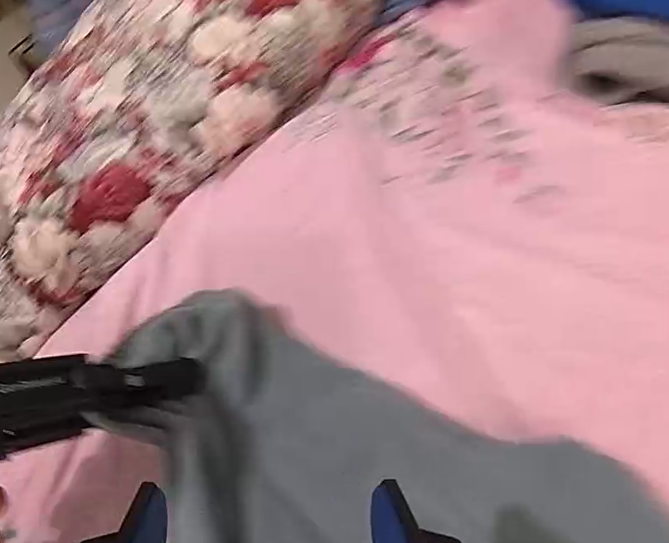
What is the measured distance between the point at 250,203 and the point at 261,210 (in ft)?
0.074

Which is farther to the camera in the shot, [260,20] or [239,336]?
[260,20]

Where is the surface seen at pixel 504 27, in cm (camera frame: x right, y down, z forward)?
(16.3, -23.5, 42.7)

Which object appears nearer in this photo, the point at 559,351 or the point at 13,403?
the point at 13,403

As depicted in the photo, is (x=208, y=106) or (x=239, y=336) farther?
(x=208, y=106)

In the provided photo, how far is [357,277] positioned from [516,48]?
26.5 cm

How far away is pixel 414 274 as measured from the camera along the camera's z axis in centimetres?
29.8

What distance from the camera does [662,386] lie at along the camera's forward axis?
0.614ft

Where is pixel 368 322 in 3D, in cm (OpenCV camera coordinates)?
(1.9, 2.8, 28.9)

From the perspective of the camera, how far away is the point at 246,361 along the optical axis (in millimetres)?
273

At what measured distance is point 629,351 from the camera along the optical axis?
0.675 feet

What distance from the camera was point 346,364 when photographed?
10.16 inches

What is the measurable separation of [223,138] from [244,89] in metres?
0.055

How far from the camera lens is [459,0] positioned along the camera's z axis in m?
0.496

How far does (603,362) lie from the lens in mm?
209

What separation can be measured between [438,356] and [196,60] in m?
0.399

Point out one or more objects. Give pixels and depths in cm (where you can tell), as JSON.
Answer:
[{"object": "pink bedsheet", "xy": [569, 257], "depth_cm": 25.6}, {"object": "grey pants", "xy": [362, 487]}]

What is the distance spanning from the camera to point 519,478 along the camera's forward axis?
0.549 feet
